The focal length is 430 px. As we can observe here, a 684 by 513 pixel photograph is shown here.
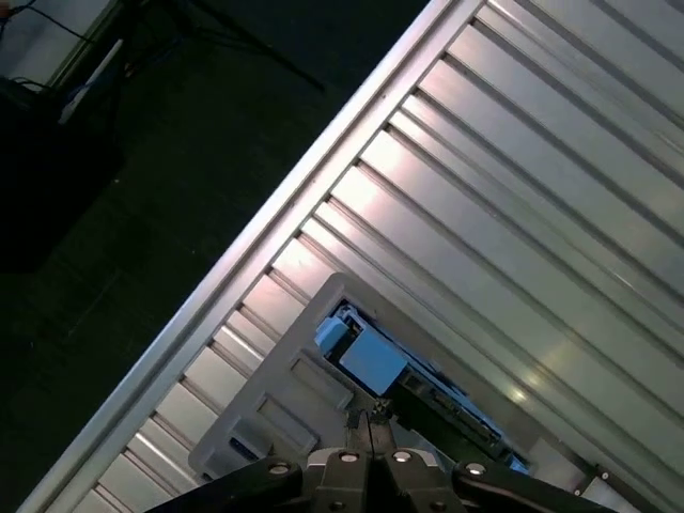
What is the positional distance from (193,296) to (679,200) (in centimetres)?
41.7

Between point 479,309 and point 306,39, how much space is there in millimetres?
1104

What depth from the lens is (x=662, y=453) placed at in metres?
0.348

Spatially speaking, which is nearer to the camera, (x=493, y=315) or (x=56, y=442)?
(x=493, y=315)

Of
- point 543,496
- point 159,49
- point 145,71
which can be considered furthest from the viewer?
point 145,71

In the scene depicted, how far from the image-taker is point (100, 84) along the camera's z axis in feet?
3.905

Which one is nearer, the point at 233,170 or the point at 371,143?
the point at 371,143

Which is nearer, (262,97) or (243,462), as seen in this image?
(243,462)

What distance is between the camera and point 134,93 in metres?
1.194

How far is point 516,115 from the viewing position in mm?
360

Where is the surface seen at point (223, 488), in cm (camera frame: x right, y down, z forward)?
(-2.8, 5.4, 10.0)

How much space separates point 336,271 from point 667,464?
1.043 feet

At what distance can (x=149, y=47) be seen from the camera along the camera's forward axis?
1.132 metres

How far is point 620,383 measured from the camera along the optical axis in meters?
0.350

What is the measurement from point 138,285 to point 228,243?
28.0 centimetres

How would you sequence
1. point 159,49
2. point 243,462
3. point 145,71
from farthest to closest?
point 145,71
point 159,49
point 243,462

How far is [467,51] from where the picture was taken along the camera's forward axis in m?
0.363

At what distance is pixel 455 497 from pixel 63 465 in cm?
39.1

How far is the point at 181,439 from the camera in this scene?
1.176 feet

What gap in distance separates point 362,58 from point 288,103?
0.248 metres

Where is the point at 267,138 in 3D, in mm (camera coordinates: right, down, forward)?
(-203, -345, 1178)

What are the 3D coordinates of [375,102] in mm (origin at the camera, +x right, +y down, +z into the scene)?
(30, -139, 365)

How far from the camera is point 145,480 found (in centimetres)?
35.6
